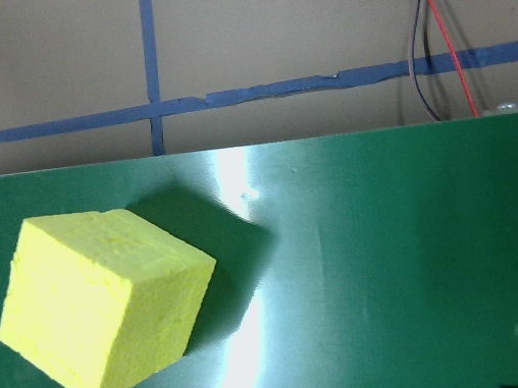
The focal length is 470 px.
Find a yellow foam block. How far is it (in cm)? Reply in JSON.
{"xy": [101, 306], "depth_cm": 18.7}
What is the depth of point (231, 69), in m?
0.29
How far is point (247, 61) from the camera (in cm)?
28.9
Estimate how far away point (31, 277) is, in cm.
19.9
